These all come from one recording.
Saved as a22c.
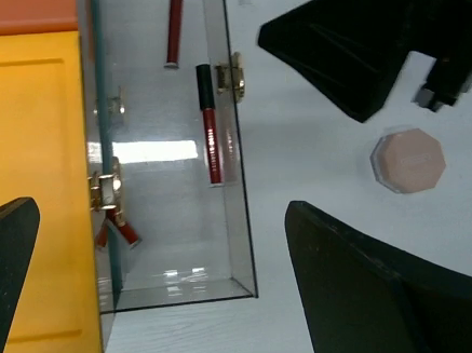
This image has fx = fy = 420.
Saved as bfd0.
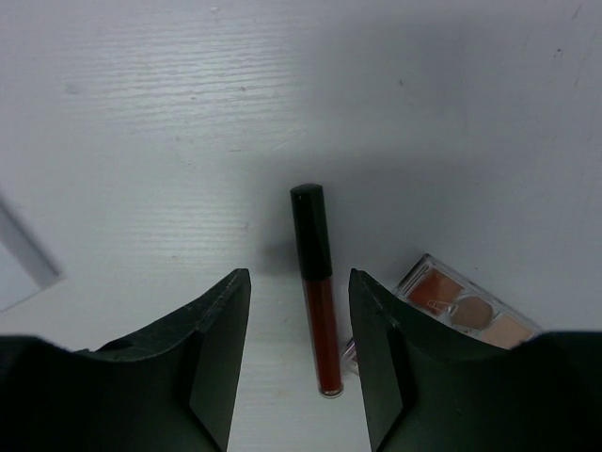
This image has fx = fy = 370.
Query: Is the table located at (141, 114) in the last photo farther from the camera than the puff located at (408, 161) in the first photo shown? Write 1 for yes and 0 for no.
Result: 0
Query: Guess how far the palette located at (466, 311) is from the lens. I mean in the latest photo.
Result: 0.165 meters
